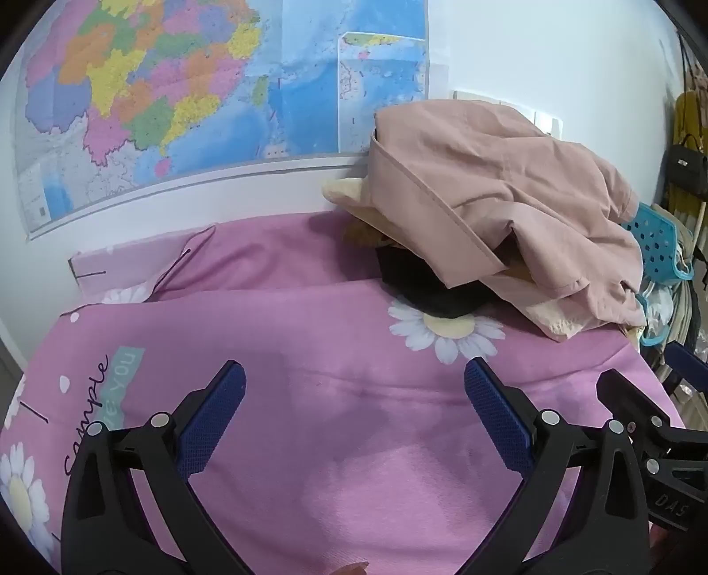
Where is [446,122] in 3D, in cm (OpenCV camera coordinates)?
(10.1, -18.0, 25.0)

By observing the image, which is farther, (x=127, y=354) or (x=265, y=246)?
(x=265, y=246)

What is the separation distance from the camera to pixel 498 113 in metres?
0.266

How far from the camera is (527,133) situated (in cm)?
26.5

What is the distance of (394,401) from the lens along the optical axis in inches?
8.51

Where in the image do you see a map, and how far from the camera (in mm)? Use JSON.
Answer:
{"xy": [177, 102], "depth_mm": 257}

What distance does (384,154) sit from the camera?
0.771ft

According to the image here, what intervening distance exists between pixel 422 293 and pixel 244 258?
0.861 ft

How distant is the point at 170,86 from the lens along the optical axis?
238 mm

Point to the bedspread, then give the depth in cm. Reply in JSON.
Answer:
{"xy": [310, 465], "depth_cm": 16.8}

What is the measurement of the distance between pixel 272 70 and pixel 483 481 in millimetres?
492

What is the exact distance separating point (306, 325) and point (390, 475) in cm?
18.2

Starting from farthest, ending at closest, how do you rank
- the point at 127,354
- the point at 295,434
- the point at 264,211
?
the point at 264,211 > the point at 127,354 > the point at 295,434

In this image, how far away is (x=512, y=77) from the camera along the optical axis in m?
0.297

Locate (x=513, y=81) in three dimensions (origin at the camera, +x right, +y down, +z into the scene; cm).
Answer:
(26.8, -34.3, 30.1)

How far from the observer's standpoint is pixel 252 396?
0.217m

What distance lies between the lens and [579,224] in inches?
9.45

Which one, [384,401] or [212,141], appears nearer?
[384,401]
